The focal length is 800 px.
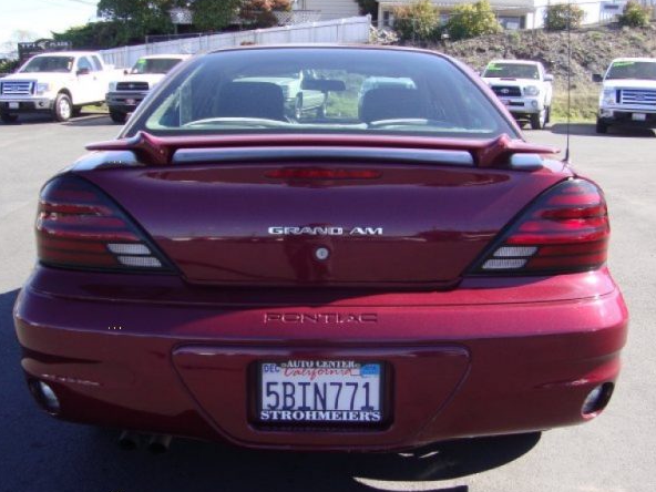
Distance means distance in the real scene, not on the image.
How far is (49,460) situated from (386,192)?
1.78m

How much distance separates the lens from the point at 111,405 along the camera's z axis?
8.19 ft

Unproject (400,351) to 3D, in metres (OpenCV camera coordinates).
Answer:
(0.21, 0.31, 2.34)

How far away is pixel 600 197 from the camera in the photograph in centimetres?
266

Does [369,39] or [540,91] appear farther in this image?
[369,39]

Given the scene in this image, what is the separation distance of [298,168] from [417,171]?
1.20 ft

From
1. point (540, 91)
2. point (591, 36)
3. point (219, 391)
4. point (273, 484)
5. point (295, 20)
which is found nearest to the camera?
point (219, 391)

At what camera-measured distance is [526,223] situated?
2.50 metres

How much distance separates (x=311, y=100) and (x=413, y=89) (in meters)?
0.52

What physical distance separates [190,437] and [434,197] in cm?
107

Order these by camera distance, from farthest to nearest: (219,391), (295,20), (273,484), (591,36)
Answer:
(295,20) → (591,36) → (273,484) → (219,391)

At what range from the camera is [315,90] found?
3.85 meters

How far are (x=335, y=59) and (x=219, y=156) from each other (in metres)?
1.47

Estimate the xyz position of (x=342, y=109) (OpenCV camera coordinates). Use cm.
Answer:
(7, -62, 364)

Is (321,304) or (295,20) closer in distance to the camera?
(321,304)

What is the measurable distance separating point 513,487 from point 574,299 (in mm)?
889

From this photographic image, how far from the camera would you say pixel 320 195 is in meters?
2.42

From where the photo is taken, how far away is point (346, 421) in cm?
242

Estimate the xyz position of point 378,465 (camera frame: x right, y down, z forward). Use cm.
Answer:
(20, 87, 314)

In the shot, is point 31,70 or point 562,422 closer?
point 562,422

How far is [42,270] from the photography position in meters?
2.65

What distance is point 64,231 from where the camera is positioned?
258 cm

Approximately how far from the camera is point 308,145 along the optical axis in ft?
8.44
